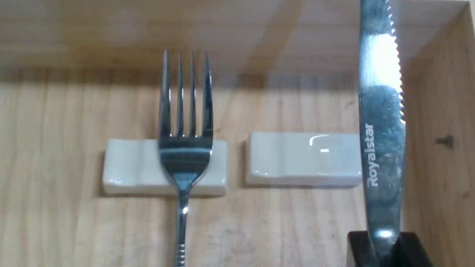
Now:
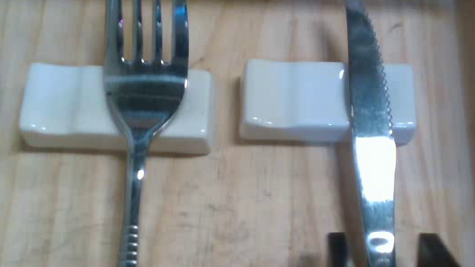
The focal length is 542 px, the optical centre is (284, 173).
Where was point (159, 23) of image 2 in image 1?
[194, 107]
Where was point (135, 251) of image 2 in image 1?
[183, 261]
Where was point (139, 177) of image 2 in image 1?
[184, 212]
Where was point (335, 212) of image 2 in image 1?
[310, 233]
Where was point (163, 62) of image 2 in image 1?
[196, 135]
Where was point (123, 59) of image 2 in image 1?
[171, 133]
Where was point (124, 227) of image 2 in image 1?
[174, 246]
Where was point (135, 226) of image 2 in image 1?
[182, 244]
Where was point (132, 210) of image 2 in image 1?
[180, 234]
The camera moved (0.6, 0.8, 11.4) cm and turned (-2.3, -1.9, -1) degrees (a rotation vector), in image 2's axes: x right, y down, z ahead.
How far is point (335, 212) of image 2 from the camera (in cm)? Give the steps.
Match in image 1: (310, 233)
Lens distortion: small
Without the rotation = (310, 233) rotated by (2.3, 1.9, 1) degrees = (327, 212)
Parallax in x = 327 - 335 = -8 px, too small to triangulate
Depth by eye ~ 22.9 cm
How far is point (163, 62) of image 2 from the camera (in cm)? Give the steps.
Match in image 1: (196, 135)
Lens distortion: small
Without the rotation = (196, 135) rotated by (2.3, 1.9, 1) degrees = (215, 112)
Parallax in x = 215 - 163 = 52 px
Pixels from centre = 215 - 284 = -69 px
Depth = (focal length * move right - pixels from centre * move ahead) / parallax = (542 * 0.6 - (-69) * 11.4) / 52 = (325.2 - (-786.6)) / 52 = 1111.8 / 52 = 21.4 cm
